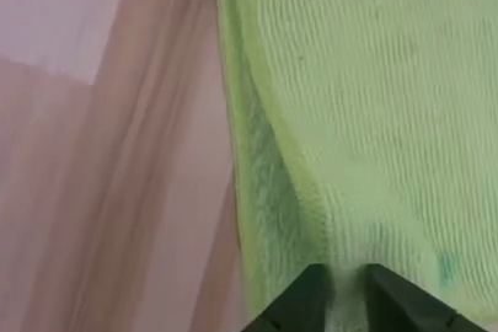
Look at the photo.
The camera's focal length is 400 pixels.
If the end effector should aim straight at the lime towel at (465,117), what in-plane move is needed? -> Shift it 4.3 cm to the right and 3.8 cm up.
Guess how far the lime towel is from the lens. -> Looks like 13.3 cm.
